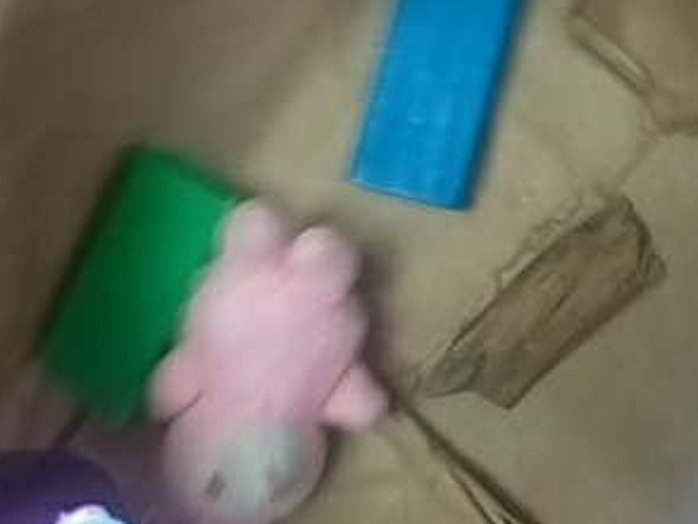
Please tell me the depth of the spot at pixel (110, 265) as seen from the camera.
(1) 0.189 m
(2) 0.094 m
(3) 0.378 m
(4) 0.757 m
1

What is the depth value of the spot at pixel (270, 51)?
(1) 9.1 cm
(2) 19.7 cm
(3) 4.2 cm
2

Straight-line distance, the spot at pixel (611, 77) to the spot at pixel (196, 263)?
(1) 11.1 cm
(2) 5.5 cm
1

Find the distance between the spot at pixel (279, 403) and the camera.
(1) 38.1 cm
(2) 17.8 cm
2

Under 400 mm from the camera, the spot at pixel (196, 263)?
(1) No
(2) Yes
2

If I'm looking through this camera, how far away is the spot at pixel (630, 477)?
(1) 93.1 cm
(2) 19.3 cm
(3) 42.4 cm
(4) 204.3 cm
2

